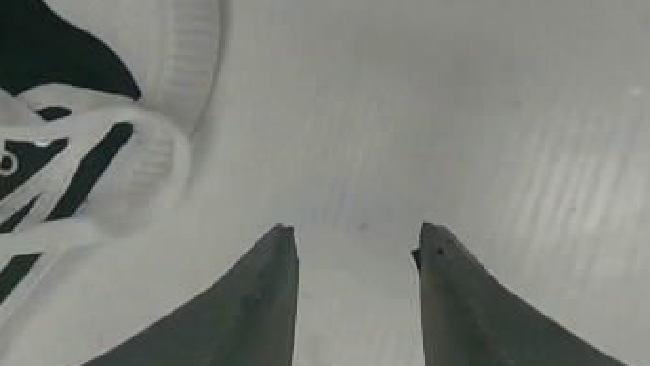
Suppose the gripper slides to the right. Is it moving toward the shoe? nope
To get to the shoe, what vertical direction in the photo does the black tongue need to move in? down
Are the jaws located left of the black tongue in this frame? nope
